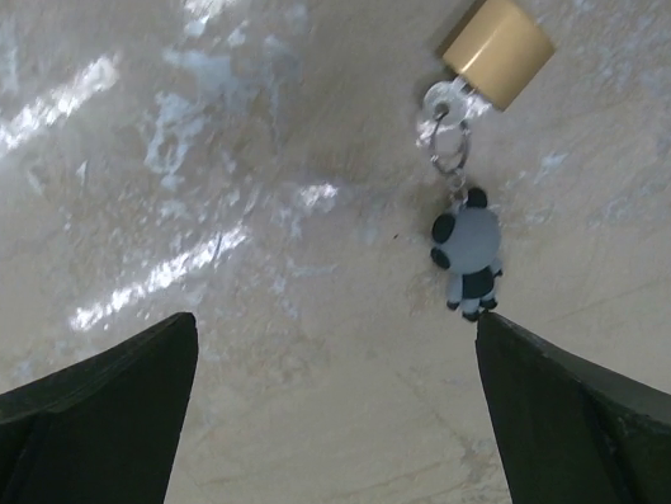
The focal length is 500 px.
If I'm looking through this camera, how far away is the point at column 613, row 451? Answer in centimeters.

approx. 7.4 centimeters

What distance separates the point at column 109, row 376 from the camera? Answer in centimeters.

approx. 9.5 centimeters

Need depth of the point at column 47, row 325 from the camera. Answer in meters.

approx. 0.217 meters

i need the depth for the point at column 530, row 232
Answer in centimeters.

approx. 20.8 centimeters

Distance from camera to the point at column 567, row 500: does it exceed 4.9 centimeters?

yes

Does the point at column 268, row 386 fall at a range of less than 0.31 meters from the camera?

yes

